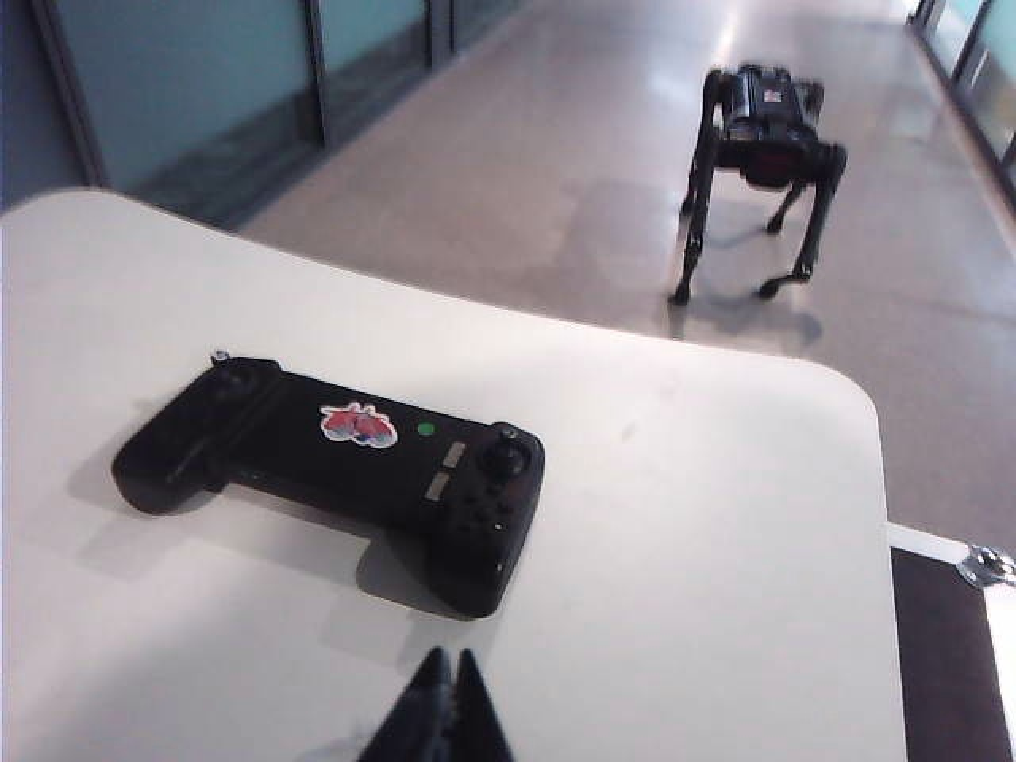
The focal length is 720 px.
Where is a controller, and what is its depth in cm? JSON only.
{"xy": [450, 480], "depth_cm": 38.0}
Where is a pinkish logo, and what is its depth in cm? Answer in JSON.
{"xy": [357, 424], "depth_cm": 41.6}
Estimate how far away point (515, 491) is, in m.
0.374
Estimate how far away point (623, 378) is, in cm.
50.9
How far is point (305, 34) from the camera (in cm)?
211.5
